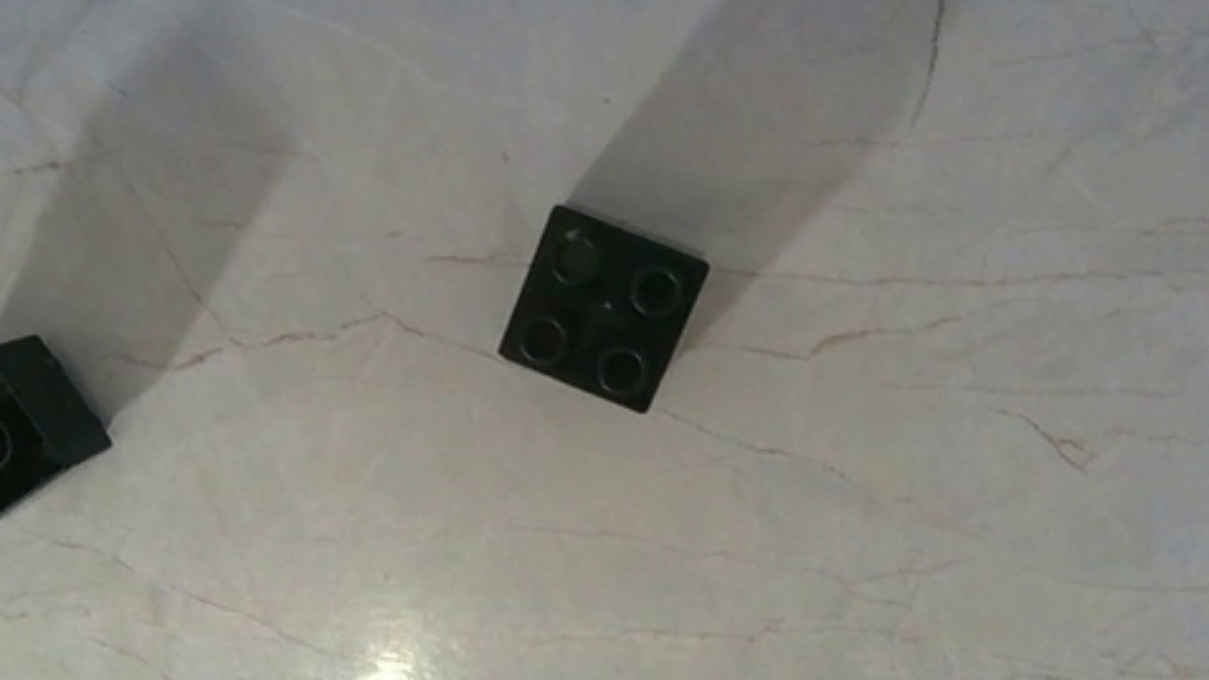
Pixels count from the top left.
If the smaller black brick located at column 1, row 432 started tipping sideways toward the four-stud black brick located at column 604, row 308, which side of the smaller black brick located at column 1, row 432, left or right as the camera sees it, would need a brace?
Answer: right
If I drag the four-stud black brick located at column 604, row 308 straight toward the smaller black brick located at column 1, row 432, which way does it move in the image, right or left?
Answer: left
